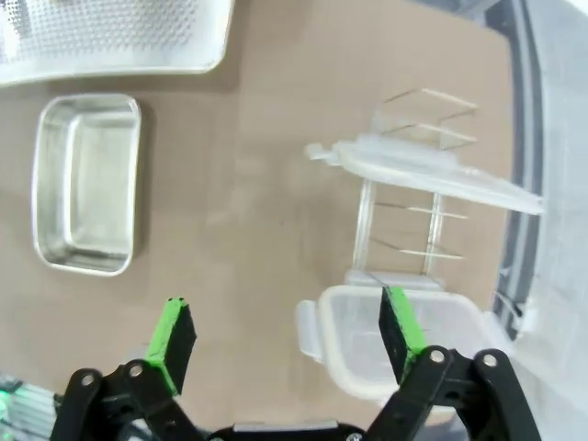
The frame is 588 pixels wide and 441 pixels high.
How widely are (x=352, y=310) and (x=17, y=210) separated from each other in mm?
438

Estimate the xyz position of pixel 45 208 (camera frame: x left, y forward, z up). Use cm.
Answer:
(29.1, 31.5, 2.2)

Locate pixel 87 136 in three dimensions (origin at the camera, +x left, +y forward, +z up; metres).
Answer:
(0.245, 0.335, 0.108)

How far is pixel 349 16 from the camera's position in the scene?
1.126ft

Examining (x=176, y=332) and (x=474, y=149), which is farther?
(x=474, y=149)

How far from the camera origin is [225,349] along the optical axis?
0.39 m

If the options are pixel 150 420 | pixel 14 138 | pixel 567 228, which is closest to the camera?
pixel 150 420

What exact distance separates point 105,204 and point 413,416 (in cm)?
38.1

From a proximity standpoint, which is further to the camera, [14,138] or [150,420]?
[14,138]

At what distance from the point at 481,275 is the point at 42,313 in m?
0.60

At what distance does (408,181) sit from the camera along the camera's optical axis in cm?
21.9

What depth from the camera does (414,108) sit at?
36.3cm

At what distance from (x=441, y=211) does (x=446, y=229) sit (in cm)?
2.3

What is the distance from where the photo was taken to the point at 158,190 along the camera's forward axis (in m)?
0.35

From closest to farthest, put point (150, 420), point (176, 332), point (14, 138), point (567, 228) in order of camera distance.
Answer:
point (150, 420)
point (176, 332)
point (14, 138)
point (567, 228)

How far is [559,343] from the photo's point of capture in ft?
3.50

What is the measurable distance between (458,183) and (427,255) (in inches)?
7.41

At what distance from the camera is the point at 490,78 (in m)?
0.37

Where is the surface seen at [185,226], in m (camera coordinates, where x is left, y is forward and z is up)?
(0.121, 0.360, 0.001)

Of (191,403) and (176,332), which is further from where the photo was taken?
(191,403)

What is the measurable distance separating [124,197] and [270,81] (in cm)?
21.1

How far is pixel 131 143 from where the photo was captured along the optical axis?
0.34m

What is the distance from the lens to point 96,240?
1.156ft
